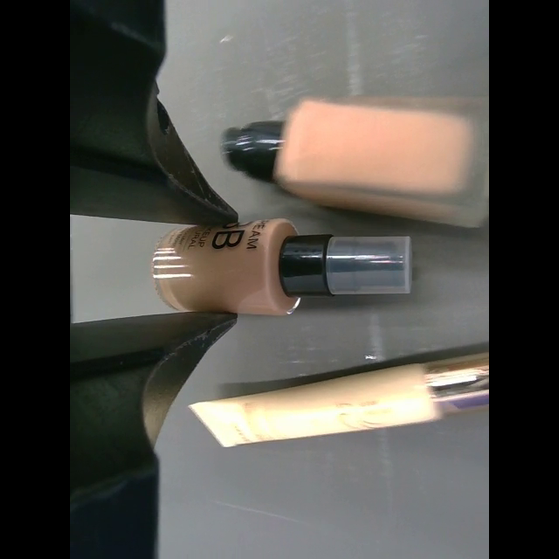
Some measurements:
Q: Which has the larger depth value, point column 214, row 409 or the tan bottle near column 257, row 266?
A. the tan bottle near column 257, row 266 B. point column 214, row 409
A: B. point column 214, row 409
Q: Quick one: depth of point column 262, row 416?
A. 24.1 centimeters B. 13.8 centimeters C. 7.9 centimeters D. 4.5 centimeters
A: B. 13.8 centimeters
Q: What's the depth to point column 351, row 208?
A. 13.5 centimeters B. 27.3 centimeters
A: A. 13.5 centimeters
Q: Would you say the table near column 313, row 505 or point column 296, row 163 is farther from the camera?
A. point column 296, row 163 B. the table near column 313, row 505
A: B. the table near column 313, row 505
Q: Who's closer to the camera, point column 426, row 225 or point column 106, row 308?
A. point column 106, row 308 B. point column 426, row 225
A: B. point column 426, row 225
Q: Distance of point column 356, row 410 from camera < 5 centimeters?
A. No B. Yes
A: A. No
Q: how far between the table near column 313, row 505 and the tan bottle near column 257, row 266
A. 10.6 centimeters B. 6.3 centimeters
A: A. 10.6 centimeters
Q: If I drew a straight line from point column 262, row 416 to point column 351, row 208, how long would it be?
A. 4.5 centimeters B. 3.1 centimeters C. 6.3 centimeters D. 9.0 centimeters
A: D. 9.0 centimeters
